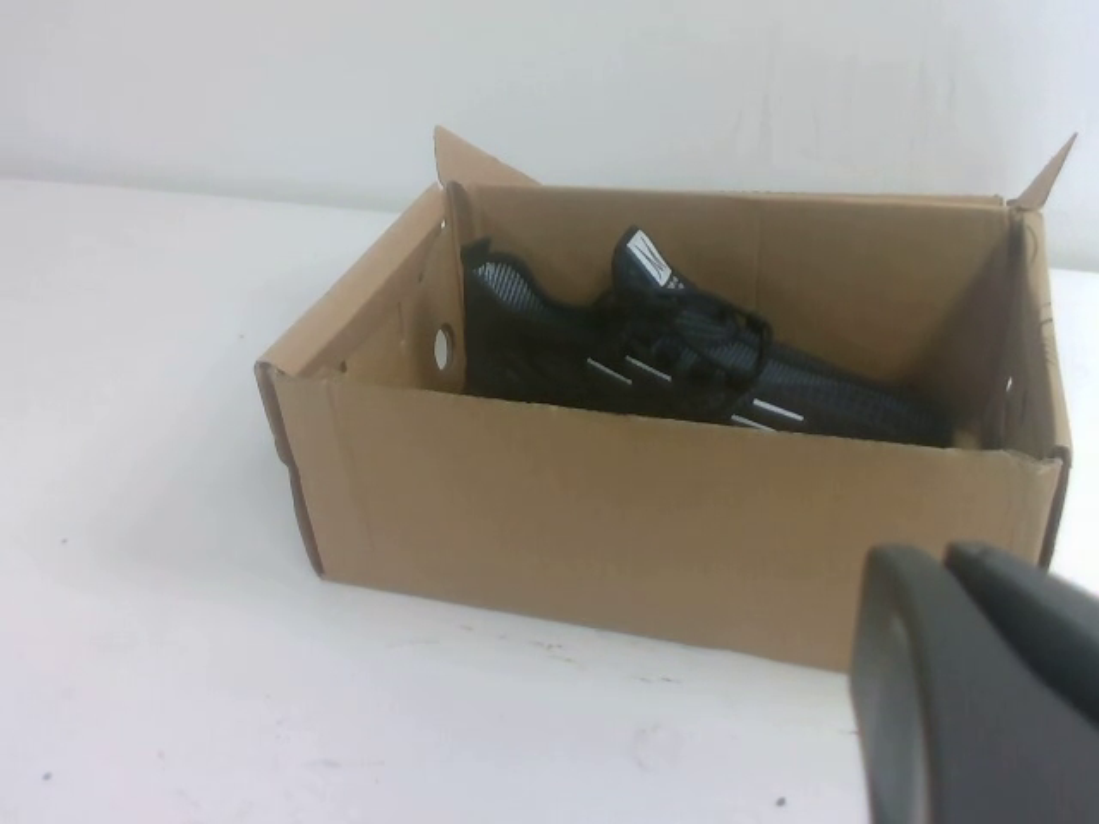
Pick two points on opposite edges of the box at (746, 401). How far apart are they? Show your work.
True span: about 31.6 cm
Edges: (261, 394), (1063, 407)
Span in the image = sqrt((1063 - 261)^2 + (407 - 394)^2) = 802 px
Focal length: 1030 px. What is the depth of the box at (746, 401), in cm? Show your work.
Distance = focal length * true span / span in the image = 1030 * 31.6 / 802 = 40.6 cm
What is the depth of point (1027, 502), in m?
0.354
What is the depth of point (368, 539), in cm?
48.4
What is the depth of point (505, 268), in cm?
55.6
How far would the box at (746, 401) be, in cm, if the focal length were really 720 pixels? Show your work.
Distance = focal length * true span / span in the image = 720 * 31.6 / 802 = 28.4 cm
